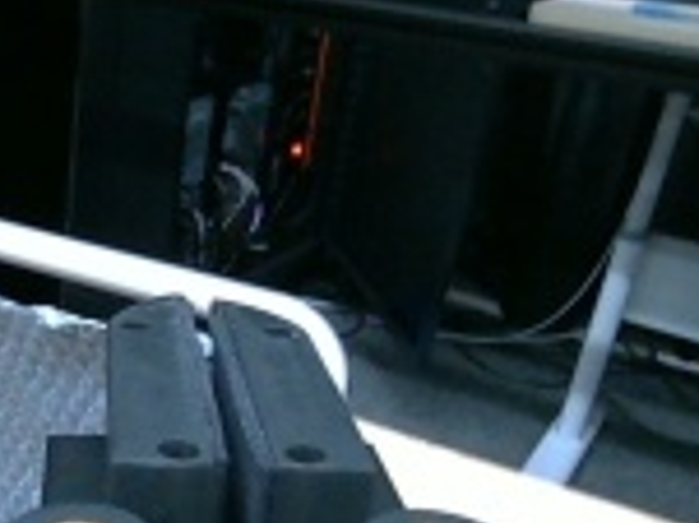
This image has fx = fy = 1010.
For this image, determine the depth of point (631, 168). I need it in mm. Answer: 1998 millimetres
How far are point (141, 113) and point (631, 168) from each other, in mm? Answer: 911 millimetres
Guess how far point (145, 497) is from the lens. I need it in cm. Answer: 7.4 centimetres
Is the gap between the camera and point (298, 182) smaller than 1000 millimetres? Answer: No
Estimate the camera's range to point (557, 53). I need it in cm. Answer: 107.8 centimetres
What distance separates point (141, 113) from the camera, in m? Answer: 1.620 metres
